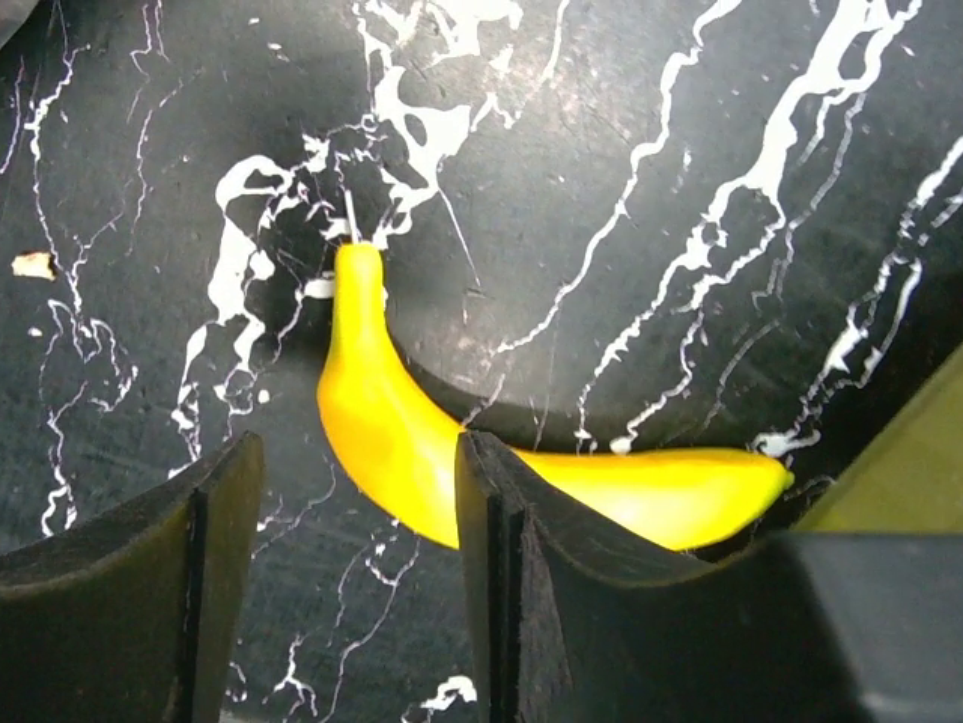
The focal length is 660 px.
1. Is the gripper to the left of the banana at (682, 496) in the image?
Yes
